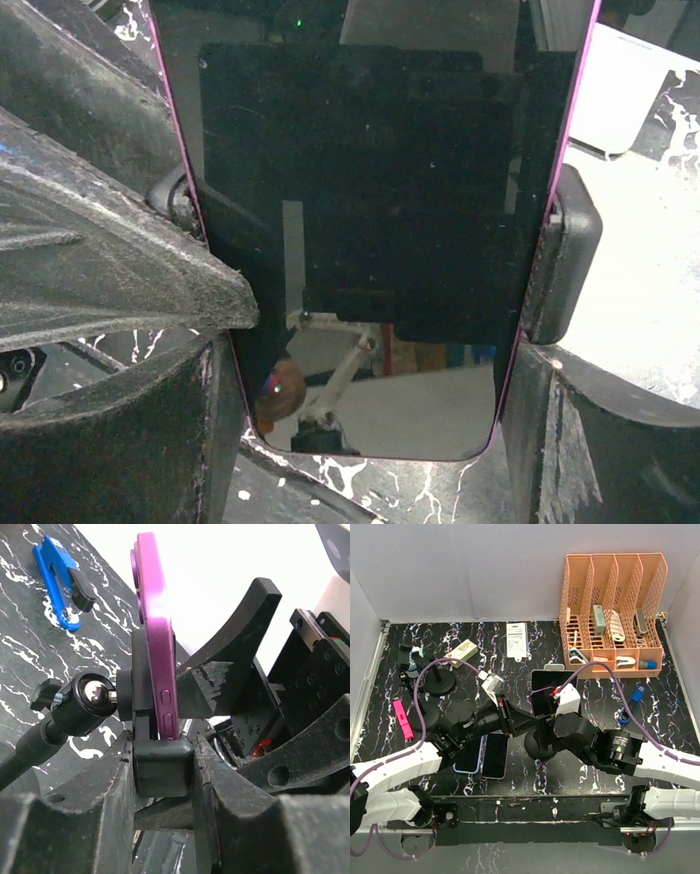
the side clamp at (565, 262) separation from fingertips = 6.9 cm
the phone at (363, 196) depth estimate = 9.3 cm
